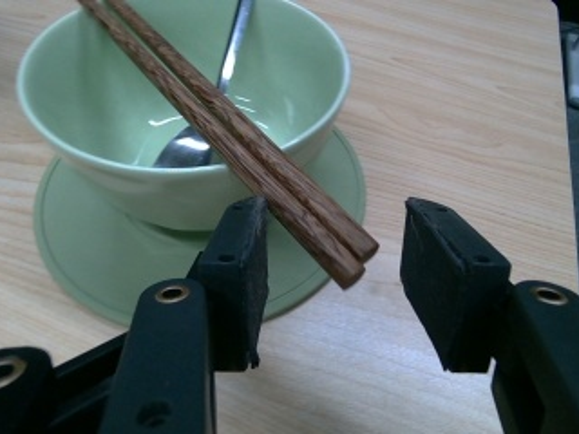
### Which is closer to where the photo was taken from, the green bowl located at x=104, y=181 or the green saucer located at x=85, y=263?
green bowl

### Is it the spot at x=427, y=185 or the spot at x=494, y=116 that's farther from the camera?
spot at x=494, y=116

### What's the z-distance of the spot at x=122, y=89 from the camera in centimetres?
18.8

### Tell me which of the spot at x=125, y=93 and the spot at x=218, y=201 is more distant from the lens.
spot at x=125, y=93

